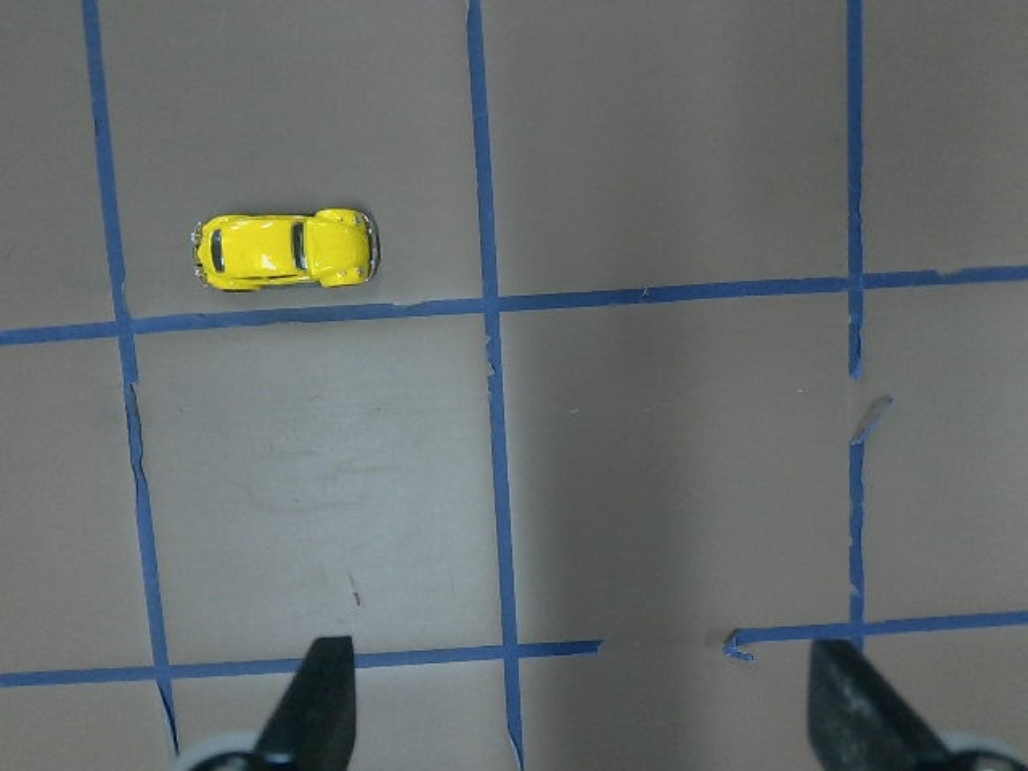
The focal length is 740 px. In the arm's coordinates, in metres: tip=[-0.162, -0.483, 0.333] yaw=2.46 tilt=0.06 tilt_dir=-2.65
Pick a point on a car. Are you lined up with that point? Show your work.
Car: at (244, 252)
Where the gripper would land: (530, 443)
Offset right in the picture: about -0.170 m
Offset up in the picture: about 0.124 m
Picture right, in the arm's axes = (cos(yaw), sin(yaw)) = (cos(2.46), sin(2.46)) = (-0.777, 0.630)
Picture up, in the arm's axes = (-sin(yaw), cos(yaw)) = (-0.630, -0.777)
Move = offset right * picture right + offset up * picture up = -0.170 * (-0.777, 0.630) + 0.124 * (-0.630, -0.777) = (0.054, -0.203) m
Goal = tip + move = (-0.162, -0.483) + (0.054, -0.203) = (-0.108, -0.686) m
Length of the move = sqrt(0.054^2 + (-0.203)^2) = 0.210 m
Lined up (within 0.02 m)? 0.210 >= 0.02, so no
